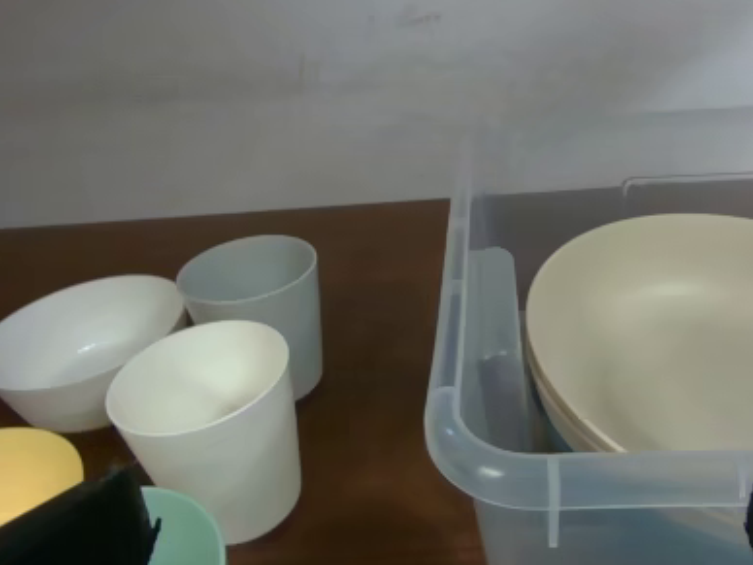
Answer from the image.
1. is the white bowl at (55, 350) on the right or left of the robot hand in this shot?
left
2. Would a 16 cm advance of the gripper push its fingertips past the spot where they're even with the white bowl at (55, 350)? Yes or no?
no
